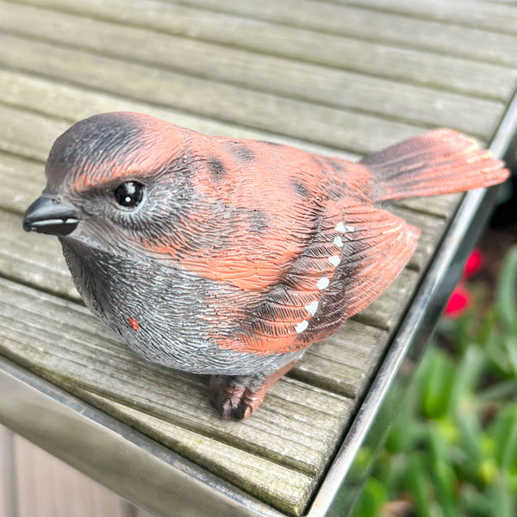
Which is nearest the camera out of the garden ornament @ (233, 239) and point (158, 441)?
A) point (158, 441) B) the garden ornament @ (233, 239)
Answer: B
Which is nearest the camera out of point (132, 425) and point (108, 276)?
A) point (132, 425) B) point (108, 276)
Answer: B
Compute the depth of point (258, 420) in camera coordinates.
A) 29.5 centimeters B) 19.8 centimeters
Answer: A
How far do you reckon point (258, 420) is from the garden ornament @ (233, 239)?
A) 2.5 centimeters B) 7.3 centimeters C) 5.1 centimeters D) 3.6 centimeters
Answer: B
